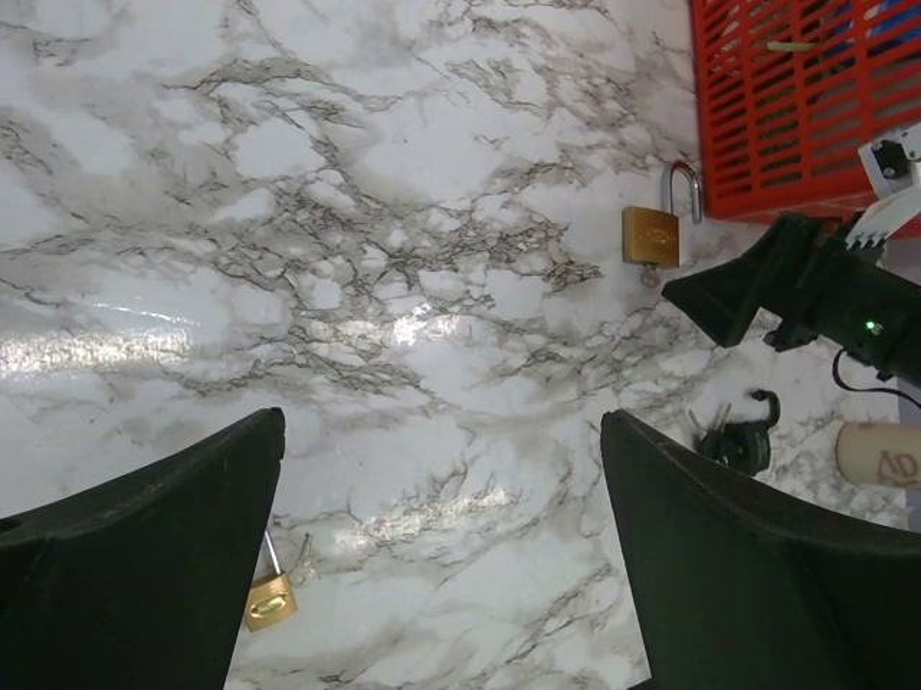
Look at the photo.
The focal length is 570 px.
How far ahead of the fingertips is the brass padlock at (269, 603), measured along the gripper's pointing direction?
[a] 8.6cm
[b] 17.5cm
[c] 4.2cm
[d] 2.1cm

d

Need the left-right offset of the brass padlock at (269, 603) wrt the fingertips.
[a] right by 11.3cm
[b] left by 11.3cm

b

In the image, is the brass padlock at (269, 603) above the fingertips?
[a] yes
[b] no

b

